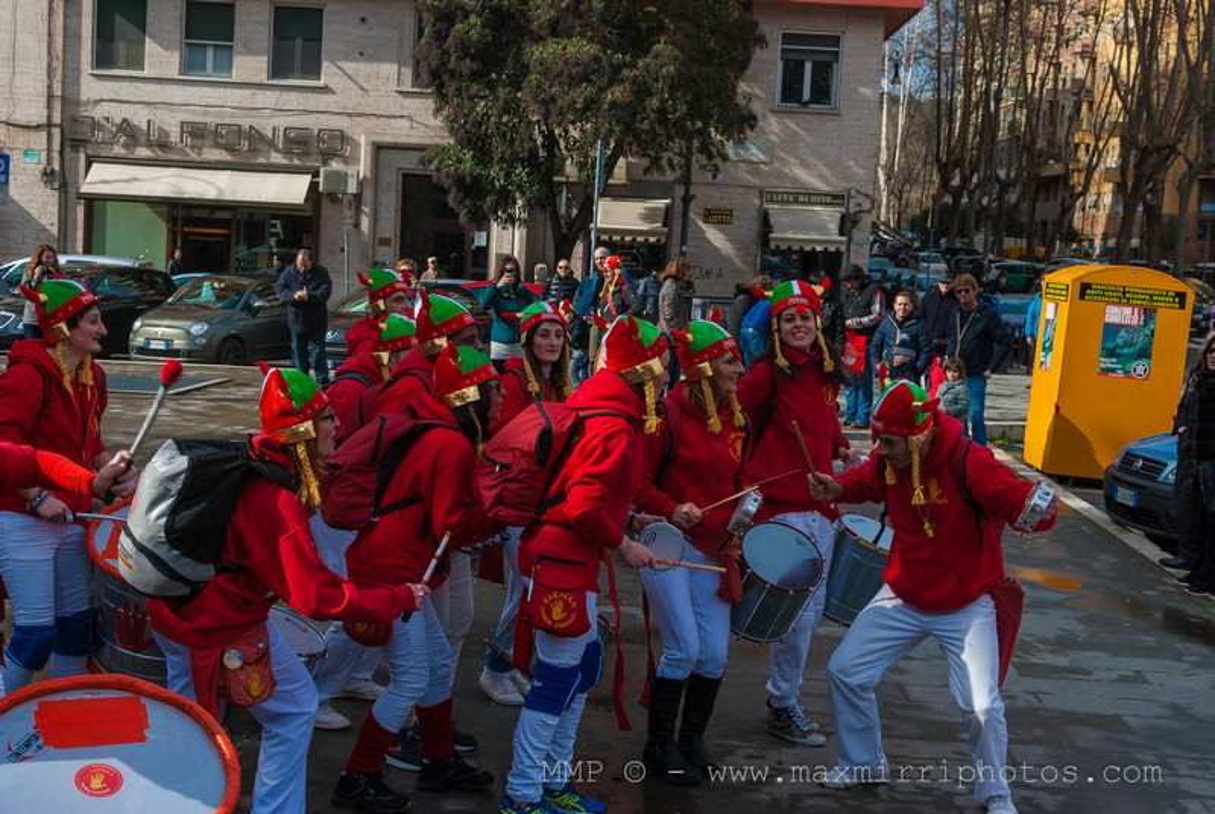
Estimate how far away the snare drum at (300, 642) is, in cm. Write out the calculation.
Endpoints: (277, 604), (321, 660)
Real size ≈ 27.4 cm
Size in the image = sqrt((321 - 277)^2 + (660 - 604)^2) = 71 px
Focal length ≈ 1270 px
Distance = focal length * real size / size in the image = 1270 * 27.4 / 71 = 490.1 cm
